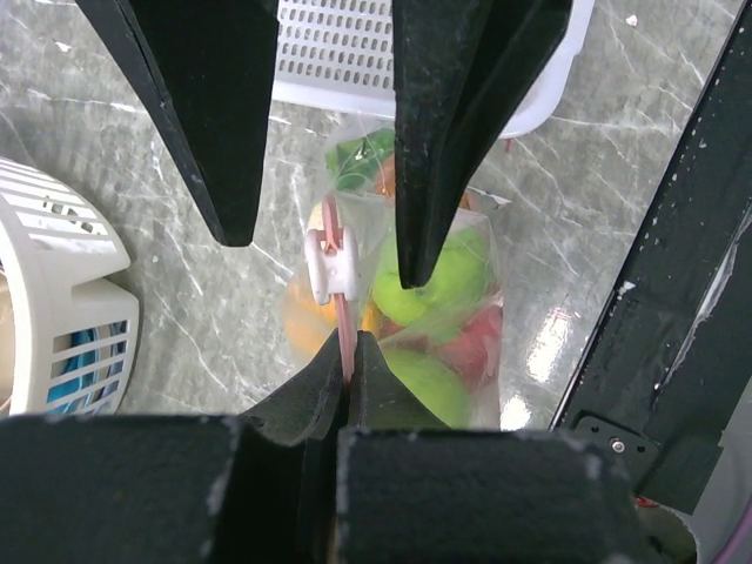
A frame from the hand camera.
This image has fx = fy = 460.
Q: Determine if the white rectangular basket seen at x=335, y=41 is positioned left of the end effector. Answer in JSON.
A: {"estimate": true}
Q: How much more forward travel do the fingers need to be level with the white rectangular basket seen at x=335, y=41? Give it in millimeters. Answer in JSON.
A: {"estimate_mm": 375}
